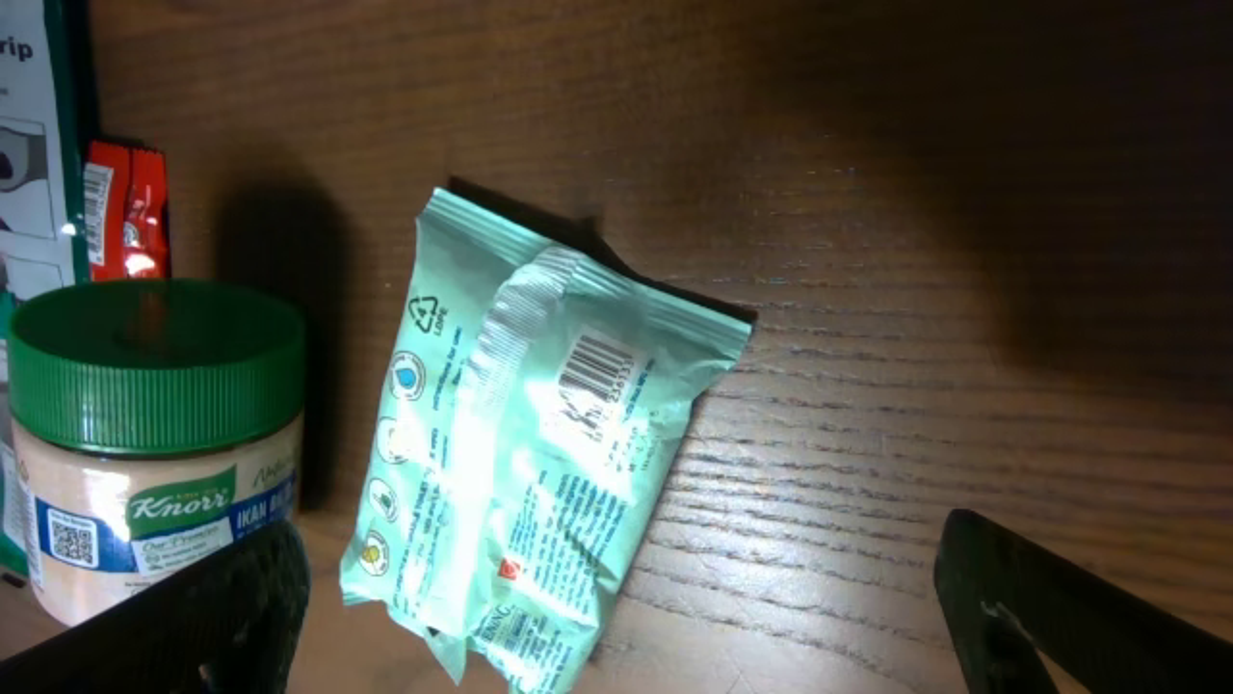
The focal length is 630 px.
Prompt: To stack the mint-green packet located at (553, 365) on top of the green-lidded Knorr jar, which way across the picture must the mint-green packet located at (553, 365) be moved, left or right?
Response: left

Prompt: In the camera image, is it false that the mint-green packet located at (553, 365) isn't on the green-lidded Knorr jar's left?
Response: no

